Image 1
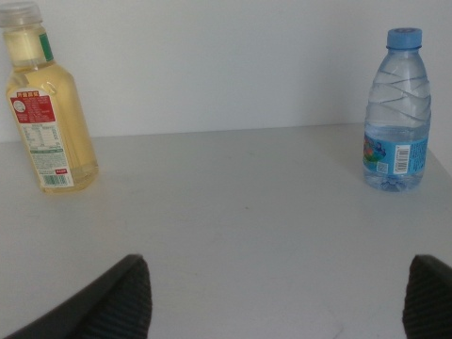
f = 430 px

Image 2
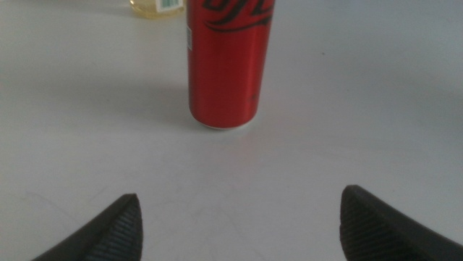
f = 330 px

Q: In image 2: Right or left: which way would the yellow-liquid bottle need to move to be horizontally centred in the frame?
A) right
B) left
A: A)
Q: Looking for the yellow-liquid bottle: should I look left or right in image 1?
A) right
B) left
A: B)
